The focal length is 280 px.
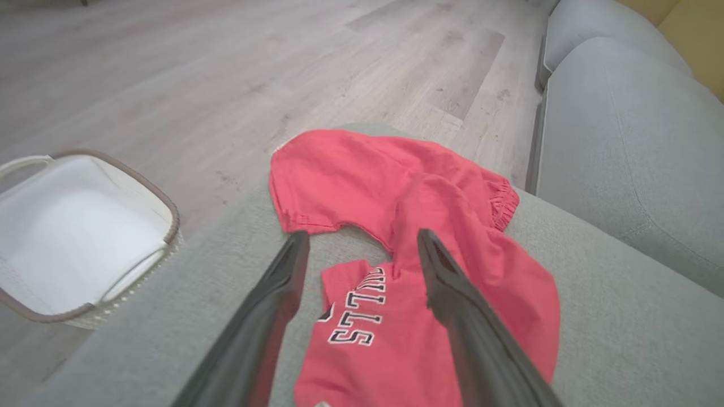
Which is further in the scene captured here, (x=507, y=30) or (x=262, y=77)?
(x=507, y=30)

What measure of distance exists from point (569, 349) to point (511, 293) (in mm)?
87

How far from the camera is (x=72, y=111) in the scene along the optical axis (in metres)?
0.727

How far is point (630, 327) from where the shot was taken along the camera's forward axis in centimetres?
23.5

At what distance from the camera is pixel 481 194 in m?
0.252

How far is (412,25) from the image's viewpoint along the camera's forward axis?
4.993ft

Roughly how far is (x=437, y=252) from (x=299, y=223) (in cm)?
16.6

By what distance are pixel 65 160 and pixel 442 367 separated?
26.57 inches

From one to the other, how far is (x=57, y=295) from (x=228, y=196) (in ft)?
1.212

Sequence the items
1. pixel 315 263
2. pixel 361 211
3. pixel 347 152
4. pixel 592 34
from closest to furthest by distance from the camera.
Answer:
pixel 315 263
pixel 361 211
pixel 347 152
pixel 592 34

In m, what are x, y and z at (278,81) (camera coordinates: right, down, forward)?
(-0.294, -0.480, 0.973)

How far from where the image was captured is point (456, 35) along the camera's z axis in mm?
1571

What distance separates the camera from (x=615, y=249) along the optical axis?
1.005ft

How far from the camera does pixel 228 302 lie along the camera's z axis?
0.196 metres

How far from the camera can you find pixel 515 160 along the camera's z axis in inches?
39.17

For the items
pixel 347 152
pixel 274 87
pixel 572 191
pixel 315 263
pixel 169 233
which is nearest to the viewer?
pixel 315 263

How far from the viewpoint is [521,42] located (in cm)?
176.4

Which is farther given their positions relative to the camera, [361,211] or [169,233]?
[169,233]

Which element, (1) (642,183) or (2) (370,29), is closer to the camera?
(1) (642,183)

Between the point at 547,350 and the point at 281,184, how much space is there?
0.811 feet

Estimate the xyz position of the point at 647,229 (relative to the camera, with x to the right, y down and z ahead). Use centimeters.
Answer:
(45.9, 2.2, 42.2)

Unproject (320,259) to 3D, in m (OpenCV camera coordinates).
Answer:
(-0.033, 0.036, 0.225)

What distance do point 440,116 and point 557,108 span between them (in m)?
0.385
